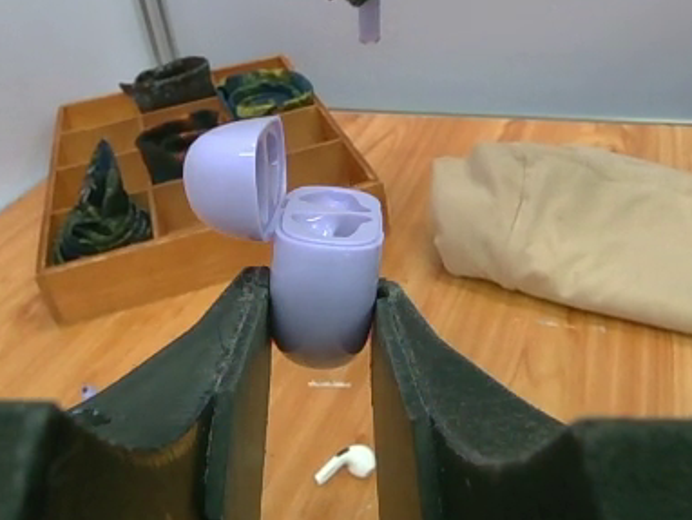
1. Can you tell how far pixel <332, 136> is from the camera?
About 63.5 centimetres from the camera.
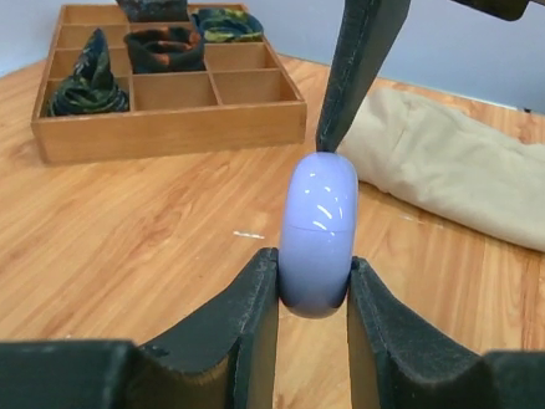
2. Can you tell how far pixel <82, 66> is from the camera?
About 48.4 centimetres from the camera.
